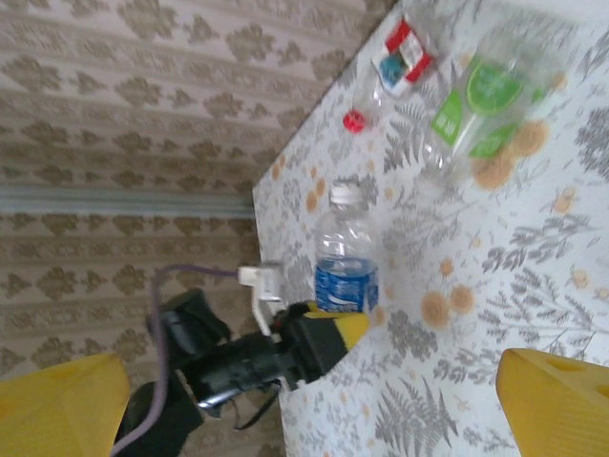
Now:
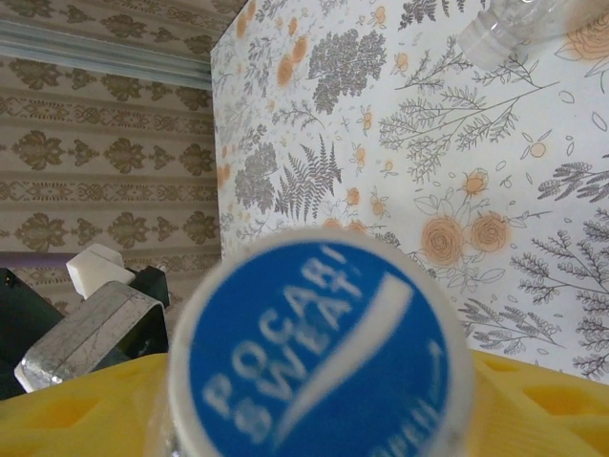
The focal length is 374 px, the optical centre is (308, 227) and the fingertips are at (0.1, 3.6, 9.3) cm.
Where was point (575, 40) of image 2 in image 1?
[478, 178]
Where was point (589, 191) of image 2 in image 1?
[508, 264]
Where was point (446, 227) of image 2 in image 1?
[435, 299]
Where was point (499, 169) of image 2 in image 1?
[458, 256]
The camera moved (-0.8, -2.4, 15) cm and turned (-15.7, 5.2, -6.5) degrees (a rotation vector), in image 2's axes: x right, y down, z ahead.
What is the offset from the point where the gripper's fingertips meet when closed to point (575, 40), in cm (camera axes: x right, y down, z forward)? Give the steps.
Same point in image 1: (478, 178)
Lens distortion: small
With the camera's turn undone = (478, 178) rotated by (15.7, -5.2, 6.5) degrees = (459, 90)
Shift in x = 459 - 575 = -116 px
Pixels from centre = 459 - 308 = 151 px
Depth = (focal length * move right - pixels from centre * move ahead) / shift = (374 * (-0.8) - 151 * 15) / (-116) = (-299.2 - 2265) / (-116) = -2564.2 / (-116) = 22.1 cm
Right of the camera ≈ 16.0 cm
Down from the camera ≈ -11.2 cm
Offset = (right, down, depth) - fingertips = (16.0, -11.2, 22.1) - (0.1, 3.6, 9.3) = (15.9, -14.8, 12.8) cm
Between the fingers? no
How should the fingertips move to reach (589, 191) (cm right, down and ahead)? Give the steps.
Same point in image 1: (508, 264)
Lens distortion: small
With the camera's turn undone = (508, 264) rotated by (15.7, -5.2, 6.5) degrees = (467, 181)
Shift in x = 467 - 589 = -122 px
Pixels from centre = 467 - 308 = 159 px
Depth = (focal length * move right - pixels from centre * move ahead) / shift = (374 * (-0.8) - 159 * 15) / (-122) = (-299.2 - 2385) / (-122) = -2684.2 / (-122) = 22.0 cm
Right of the camera ≈ 16.8 cm
Down from the camera ≈ -2.1 cm
Offset = (right, down, depth) - fingertips = (16.8, -2.1, 22.0) - (0.1, 3.6, 9.3) = (16.7, -5.7, 12.7) cm
Between the fingers? no
